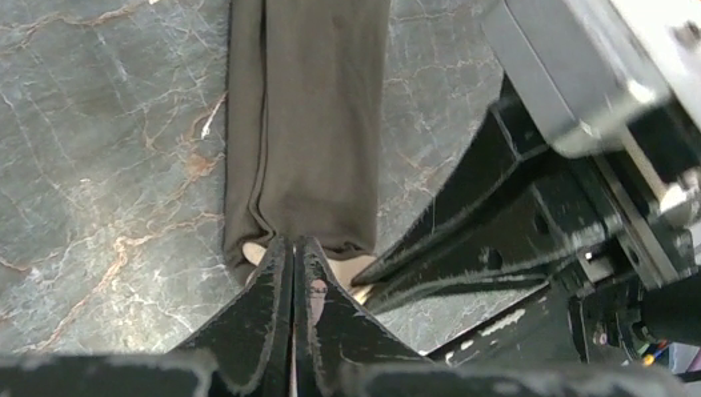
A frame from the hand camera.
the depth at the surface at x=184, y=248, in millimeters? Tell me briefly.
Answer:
From the viewpoint of this photo, the surface at x=184, y=248 is 244 mm away.
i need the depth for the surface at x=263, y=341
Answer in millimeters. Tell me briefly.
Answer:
Relative to the camera, the surface at x=263, y=341 sits at a depth of 84 mm.
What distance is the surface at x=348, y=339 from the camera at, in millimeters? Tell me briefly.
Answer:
The surface at x=348, y=339 appears at a camera distance of 85 mm.
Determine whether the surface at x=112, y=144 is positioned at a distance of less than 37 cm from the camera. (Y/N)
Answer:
Y.
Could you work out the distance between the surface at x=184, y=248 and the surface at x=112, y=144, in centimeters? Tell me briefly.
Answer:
Between the surface at x=184, y=248 and the surface at x=112, y=144, the distance is 5.3 cm.
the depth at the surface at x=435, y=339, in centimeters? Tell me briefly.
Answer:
The surface at x=435, y=339 appears at a camera distance of 34.6 cm.
